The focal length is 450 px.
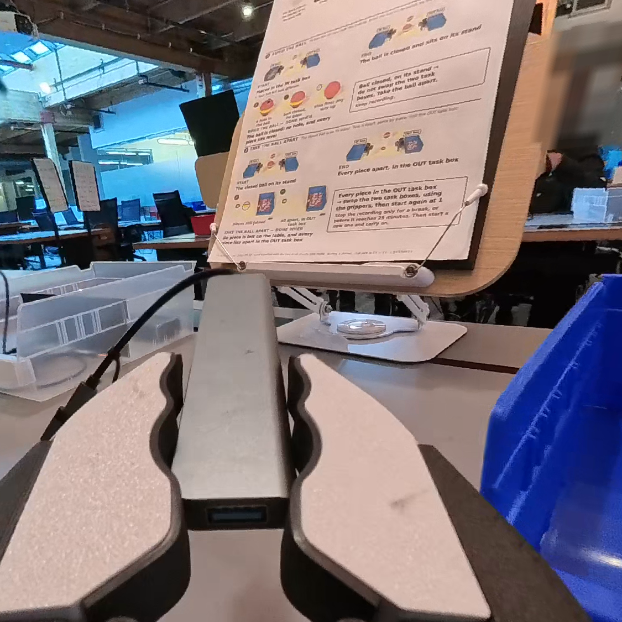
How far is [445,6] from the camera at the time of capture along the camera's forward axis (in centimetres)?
52.3

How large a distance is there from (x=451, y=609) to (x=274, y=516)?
0.039 meters

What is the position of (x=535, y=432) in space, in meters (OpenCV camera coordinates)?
(0.089, 0.052, 0.194)

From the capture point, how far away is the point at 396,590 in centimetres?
6.2

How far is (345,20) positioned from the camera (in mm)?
580

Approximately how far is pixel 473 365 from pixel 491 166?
0.607 feet

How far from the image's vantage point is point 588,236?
4.939ft

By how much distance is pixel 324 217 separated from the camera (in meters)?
0.504

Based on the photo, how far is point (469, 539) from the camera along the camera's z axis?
0.238ft

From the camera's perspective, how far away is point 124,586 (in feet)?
0.184

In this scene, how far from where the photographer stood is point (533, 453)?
0.197 metres

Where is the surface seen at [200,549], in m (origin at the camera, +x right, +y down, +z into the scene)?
(-0.060, 0.130, 0.217)

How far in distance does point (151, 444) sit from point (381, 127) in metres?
0.481

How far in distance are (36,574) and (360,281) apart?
421 mm

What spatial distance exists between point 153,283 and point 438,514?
522mm

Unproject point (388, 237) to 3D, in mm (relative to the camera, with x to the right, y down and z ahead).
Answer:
(69, -65, 467)

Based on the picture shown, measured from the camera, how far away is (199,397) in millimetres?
117
